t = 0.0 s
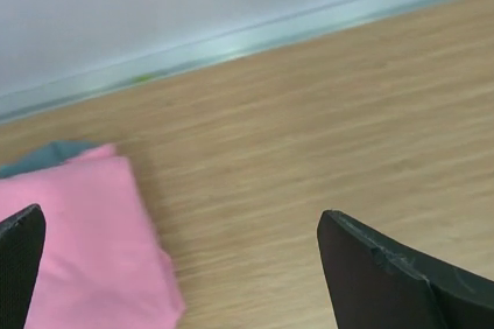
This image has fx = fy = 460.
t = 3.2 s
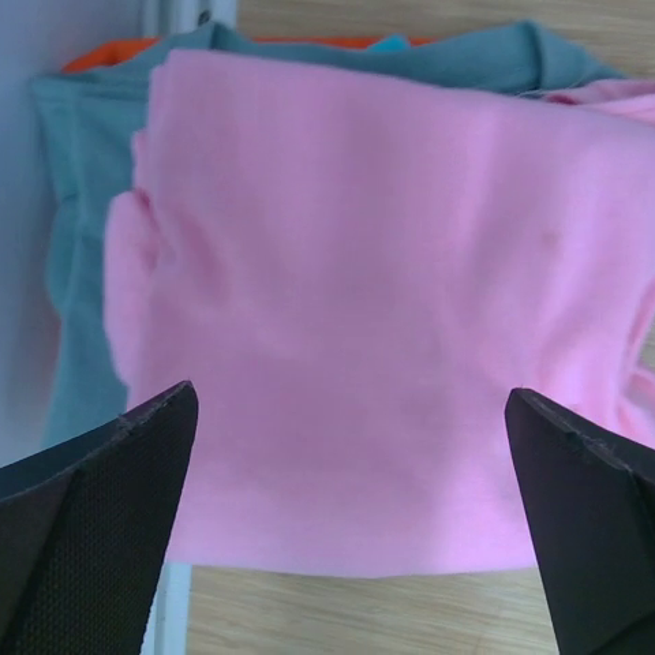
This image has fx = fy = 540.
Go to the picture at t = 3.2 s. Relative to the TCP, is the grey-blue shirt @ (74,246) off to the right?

nope

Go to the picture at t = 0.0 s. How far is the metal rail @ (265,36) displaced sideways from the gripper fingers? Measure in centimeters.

right by 8.4

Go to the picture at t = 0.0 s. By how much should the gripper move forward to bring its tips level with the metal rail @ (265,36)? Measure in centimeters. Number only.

35.5

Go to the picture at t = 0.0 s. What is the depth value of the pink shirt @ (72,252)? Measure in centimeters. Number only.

40.1

